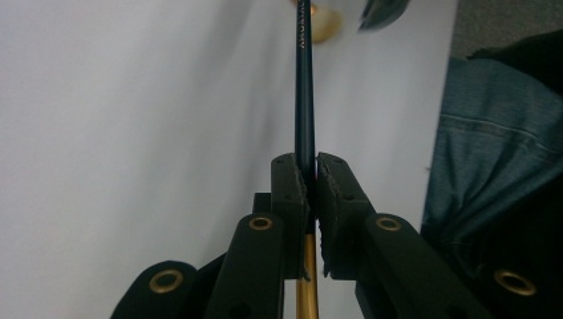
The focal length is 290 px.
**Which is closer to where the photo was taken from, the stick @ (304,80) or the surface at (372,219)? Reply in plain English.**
From the camera's viewpoint, the closer of the stick @ (304,80) and the surface at (372,219) is the surface at (372,219).

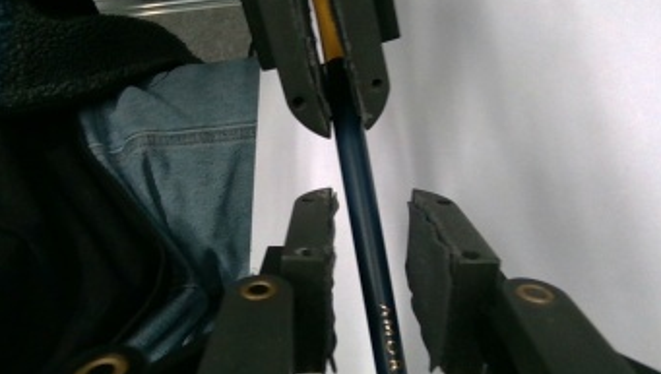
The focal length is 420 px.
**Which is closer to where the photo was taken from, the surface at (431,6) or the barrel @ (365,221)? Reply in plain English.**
From the camera's viewpoint, the closer of the surface at (431,6) and the barrel @ (365,221) is the barrel @ (365,221).

